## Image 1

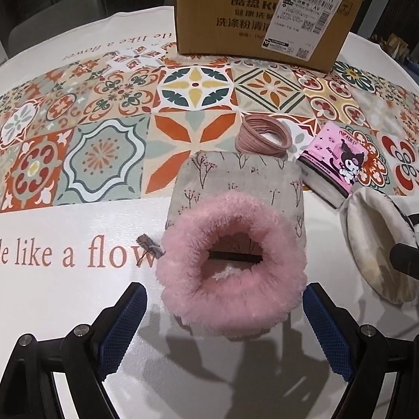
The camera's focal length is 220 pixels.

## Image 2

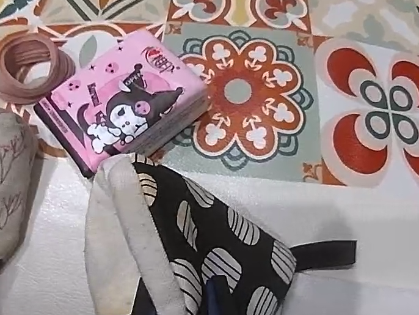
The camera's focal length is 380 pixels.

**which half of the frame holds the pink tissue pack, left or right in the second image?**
Left.

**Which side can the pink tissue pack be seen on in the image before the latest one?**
Right.

